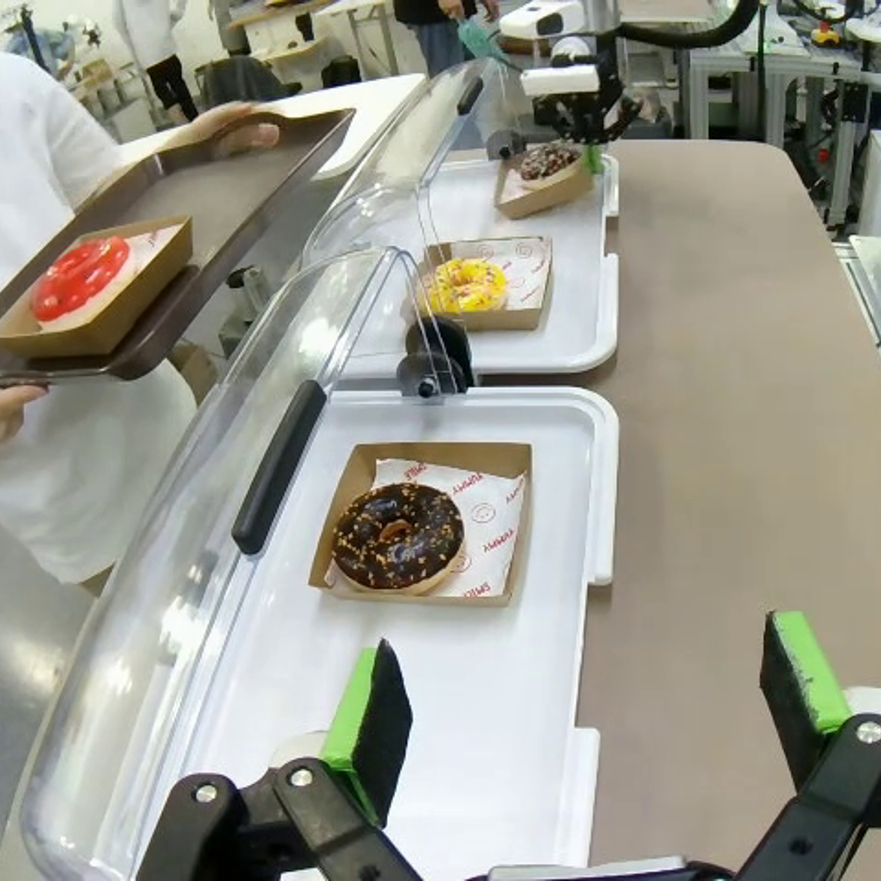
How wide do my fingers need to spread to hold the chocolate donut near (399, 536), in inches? 3.6
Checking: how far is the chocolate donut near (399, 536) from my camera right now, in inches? 17.7
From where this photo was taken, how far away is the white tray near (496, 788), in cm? 35.3
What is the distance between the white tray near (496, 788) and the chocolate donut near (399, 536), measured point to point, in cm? 18.2
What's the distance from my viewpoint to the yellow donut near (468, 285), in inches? 25.6
